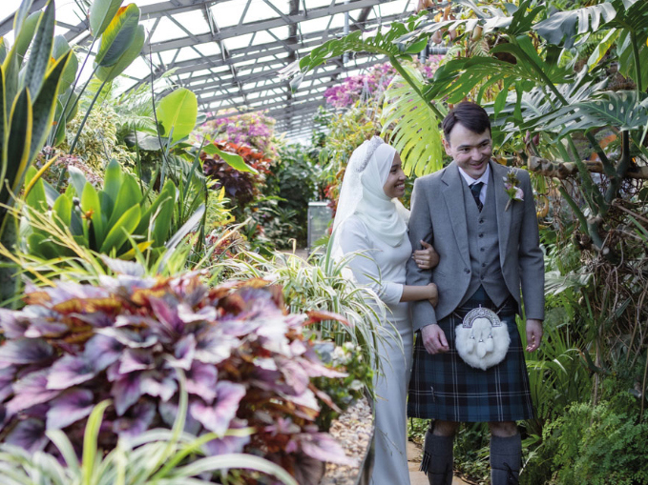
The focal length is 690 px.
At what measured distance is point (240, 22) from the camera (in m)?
11.1

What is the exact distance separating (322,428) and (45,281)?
60cm

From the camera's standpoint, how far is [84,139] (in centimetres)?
349

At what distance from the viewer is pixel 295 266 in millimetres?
2110

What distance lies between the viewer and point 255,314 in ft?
3.88

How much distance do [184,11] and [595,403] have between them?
27.8 ft

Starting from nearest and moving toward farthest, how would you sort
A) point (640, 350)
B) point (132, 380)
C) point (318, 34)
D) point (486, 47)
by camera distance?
point (132, 380) → point (640, 350) → point (486, 47) → point (318, 34)

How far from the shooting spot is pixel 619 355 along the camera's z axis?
103 inches

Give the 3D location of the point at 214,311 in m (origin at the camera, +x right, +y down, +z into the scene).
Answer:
(-0.17, 0.11, 1.08)

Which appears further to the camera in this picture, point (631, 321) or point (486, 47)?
point (486, 47)

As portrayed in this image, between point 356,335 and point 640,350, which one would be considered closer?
point 356,335

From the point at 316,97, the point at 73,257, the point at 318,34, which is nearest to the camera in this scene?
the point at 73,257

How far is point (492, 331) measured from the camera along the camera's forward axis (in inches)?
101

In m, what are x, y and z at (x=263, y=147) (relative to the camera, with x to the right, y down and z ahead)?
(-0.72, -1.14, 8.29)

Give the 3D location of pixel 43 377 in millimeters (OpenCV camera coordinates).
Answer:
(-427, 206, 1042)

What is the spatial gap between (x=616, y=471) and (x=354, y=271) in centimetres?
113

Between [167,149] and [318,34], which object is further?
[318,34]

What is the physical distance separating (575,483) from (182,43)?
396 inches

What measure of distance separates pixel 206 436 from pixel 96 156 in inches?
116

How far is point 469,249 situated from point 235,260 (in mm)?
954

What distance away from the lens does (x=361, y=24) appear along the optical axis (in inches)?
548

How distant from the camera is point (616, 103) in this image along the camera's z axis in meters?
2.27

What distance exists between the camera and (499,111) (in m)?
2.82
